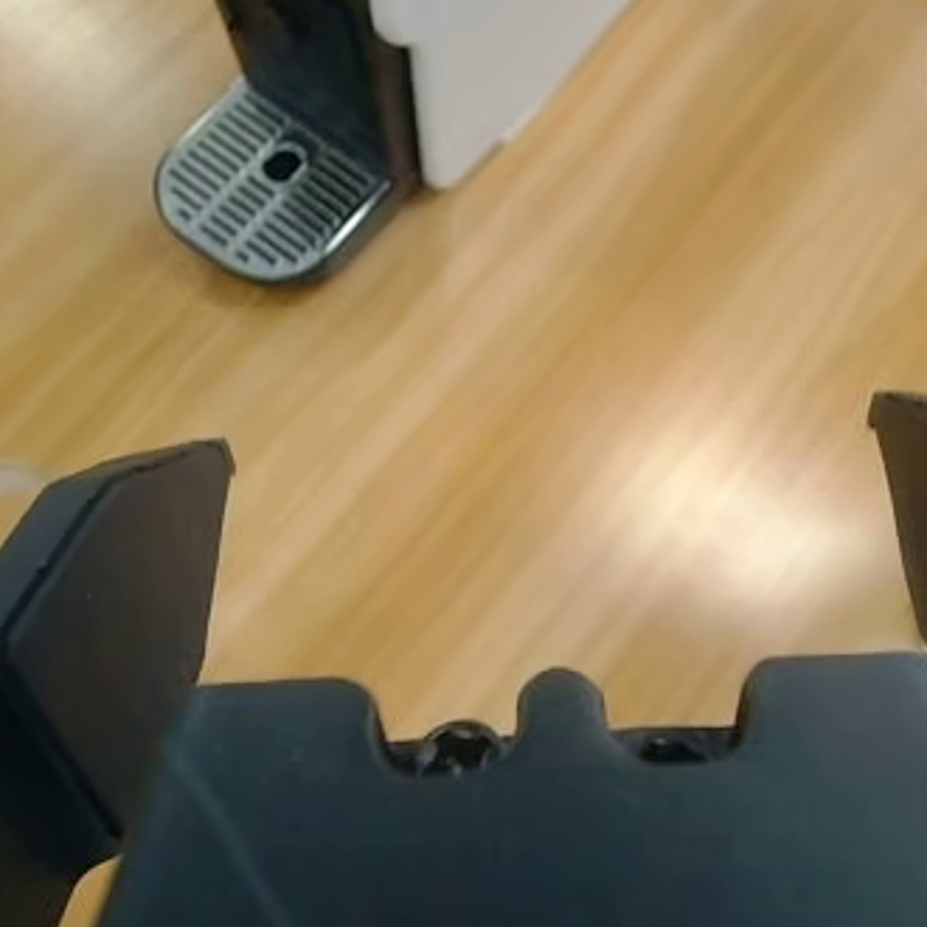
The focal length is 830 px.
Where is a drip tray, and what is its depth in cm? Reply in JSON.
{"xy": [259, 192], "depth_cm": 34.9}
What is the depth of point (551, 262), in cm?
38.2
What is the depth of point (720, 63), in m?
0.416
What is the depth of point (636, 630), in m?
0.347
